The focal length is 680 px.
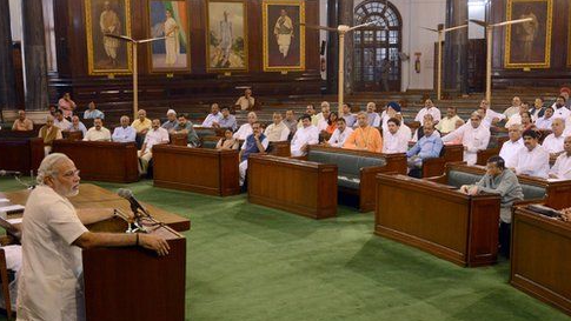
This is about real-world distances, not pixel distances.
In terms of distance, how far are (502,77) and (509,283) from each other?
51.7 feet

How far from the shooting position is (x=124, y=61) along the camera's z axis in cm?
1824

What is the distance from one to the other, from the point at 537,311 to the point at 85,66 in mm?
14604

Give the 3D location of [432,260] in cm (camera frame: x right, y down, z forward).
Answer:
(151, 102, 697)

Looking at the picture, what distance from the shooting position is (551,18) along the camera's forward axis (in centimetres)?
2030

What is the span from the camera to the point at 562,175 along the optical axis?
8.36m

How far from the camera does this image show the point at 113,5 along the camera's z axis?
1800 centimetres

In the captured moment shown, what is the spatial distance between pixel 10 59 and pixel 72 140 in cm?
597

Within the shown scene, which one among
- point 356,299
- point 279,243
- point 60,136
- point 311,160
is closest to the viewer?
point 356,299

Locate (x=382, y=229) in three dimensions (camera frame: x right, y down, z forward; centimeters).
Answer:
(112, 81, 793)

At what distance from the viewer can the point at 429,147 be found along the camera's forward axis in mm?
10215

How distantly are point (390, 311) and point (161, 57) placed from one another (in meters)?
14.6

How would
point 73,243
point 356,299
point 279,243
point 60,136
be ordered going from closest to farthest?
point 73,243 → point 356,299 → point 279,243 → point 60,136

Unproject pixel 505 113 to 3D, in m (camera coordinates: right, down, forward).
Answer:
(4.78, -1.02, 14.79)

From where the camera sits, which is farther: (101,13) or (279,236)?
(101,13)

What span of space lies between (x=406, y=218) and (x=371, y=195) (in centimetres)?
180

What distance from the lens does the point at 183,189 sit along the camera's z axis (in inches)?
437

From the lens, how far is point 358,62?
2475cm

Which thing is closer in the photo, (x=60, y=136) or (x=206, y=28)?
(x=60, y=136)

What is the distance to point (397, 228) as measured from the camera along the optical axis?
7.71 m

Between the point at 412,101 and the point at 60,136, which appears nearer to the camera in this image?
the point at 60,136

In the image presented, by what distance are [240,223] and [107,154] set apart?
4542mm

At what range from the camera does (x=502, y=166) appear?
274 inches
